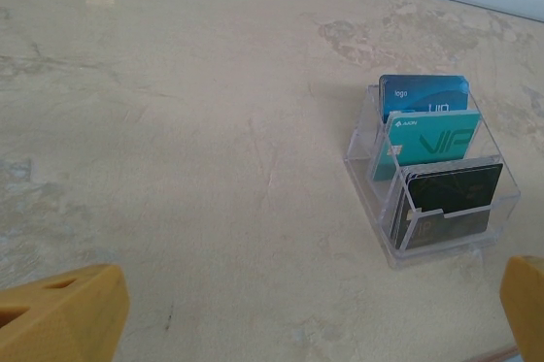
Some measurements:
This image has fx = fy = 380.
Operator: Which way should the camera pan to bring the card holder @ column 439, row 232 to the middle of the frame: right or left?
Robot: Right
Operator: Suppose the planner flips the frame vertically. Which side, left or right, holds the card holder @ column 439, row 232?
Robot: Right
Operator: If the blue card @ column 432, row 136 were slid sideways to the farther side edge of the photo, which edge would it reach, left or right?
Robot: Left
